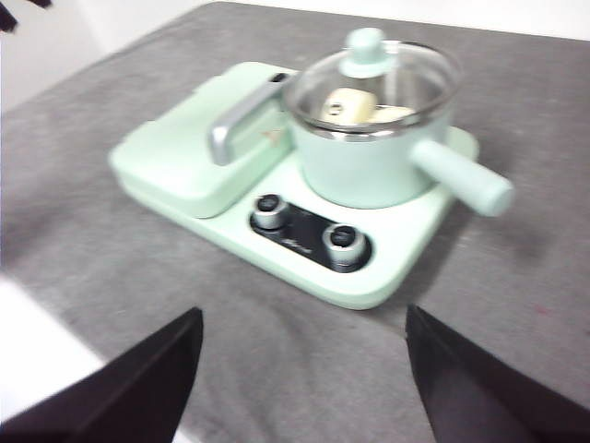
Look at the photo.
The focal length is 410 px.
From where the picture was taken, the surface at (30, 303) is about 45.7cm away.
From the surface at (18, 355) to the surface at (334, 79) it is 41.7cm.
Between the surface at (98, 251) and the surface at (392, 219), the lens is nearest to the surface at (392, 219).
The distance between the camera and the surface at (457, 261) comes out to 41.0cm.
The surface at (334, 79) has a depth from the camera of 42.1cm.
